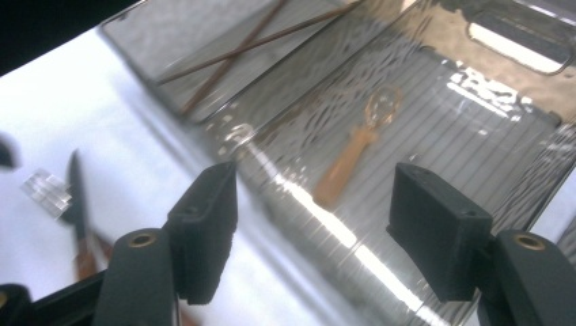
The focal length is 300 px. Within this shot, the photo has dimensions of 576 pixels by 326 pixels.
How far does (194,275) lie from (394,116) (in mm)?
256

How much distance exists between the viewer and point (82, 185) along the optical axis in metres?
0.27

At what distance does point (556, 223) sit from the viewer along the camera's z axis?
0.23 m

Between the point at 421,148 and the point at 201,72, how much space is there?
0.24 m

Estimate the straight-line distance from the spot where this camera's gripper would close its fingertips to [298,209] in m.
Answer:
0.14

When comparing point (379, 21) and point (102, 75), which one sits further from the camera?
point (102, 75)

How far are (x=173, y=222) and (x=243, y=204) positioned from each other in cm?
18.9

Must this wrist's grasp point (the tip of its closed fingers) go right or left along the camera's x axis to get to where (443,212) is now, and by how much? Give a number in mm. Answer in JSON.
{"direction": "right", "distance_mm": 32}

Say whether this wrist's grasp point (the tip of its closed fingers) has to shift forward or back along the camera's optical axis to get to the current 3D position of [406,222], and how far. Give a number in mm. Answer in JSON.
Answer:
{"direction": "back", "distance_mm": 18}

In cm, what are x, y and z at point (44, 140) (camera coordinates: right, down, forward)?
(-24.8, -2.3, 29.8)

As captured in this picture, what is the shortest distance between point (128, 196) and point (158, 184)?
0.03 meters

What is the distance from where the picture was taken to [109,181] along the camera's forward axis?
27.3cm

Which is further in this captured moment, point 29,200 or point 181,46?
point 181,46

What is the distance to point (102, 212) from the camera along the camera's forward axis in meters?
0.26

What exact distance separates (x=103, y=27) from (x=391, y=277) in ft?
1.04

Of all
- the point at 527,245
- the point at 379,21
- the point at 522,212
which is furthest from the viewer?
the point at 379,21

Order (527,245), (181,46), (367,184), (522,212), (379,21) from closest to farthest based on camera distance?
1. (527,245)
2. (522,212)
3. (367,184)
4. (379,21)
5. (181,46)

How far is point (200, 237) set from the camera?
0.07 meters

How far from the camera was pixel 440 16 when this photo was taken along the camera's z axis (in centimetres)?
28.8

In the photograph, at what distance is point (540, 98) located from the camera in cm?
27.0

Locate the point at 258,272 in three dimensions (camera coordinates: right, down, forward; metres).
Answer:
(-0.022, 0.084, 0.227)

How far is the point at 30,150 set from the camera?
29.4cm

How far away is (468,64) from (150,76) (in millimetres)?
334

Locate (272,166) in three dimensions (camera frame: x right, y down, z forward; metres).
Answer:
(-0.013, 0.003, 0.245)

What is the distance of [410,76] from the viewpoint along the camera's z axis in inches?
11.87

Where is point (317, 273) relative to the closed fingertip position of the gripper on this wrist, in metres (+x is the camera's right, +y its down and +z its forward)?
(0.014, 0.077, 0.110)
